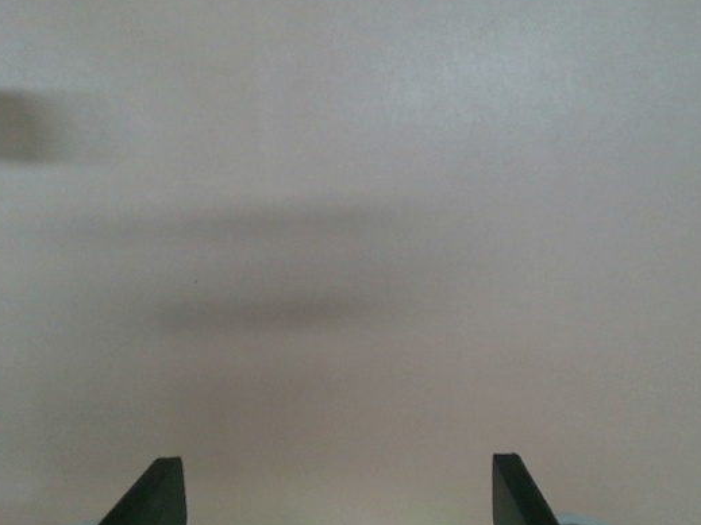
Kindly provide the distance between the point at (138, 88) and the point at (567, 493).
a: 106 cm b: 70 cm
b
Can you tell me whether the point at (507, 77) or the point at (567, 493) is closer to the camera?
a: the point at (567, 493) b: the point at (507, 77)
b
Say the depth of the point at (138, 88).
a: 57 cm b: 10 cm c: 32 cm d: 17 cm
a
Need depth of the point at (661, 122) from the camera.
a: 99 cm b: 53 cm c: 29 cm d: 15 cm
b
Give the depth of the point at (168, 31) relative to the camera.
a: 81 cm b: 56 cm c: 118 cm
b
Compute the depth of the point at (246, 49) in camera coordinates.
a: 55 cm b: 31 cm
a
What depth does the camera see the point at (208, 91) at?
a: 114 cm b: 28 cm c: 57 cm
c
